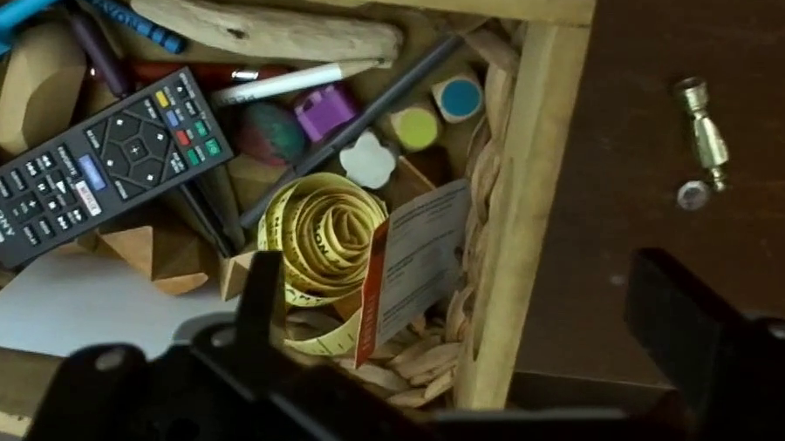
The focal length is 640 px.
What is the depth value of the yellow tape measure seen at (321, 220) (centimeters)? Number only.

29.5

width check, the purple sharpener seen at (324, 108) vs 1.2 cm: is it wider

Yes.

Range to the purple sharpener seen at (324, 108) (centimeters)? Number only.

28.6

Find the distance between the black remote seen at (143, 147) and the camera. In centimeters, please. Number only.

29.0

